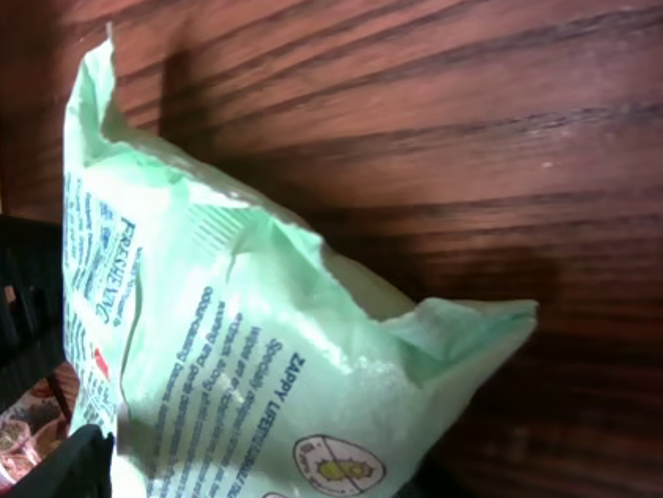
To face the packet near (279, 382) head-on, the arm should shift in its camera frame up.
